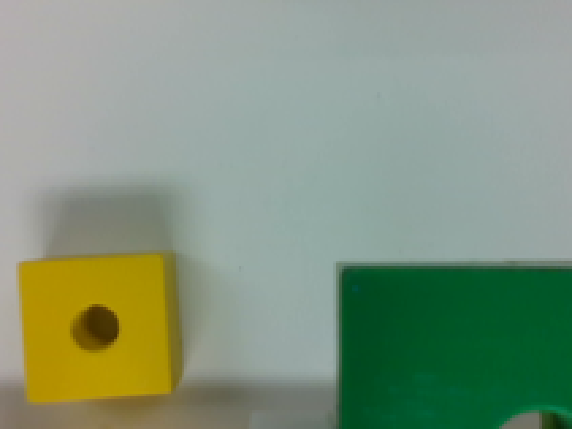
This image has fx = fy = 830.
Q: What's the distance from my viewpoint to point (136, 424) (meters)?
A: 0.327 meters
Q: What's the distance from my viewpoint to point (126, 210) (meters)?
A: 0.323 meters
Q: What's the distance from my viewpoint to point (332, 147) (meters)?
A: 0.321 meters
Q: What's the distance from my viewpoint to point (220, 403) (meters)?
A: 0.326 meters
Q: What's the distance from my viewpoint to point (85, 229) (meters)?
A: 0.323 meters
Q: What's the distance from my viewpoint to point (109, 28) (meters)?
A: 0.319 meters
